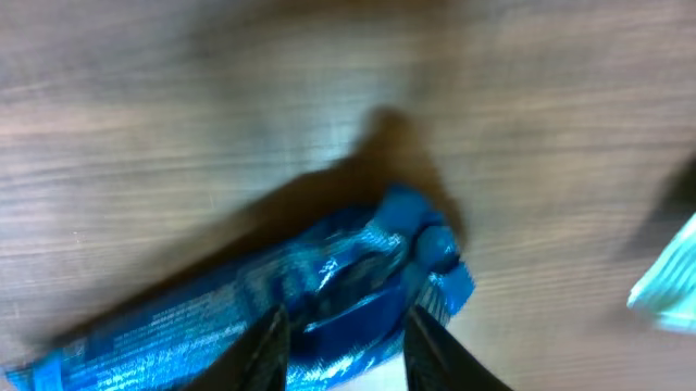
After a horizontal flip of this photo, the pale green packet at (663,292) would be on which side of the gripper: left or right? Left
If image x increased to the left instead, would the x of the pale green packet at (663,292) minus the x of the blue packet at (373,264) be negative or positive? Negative
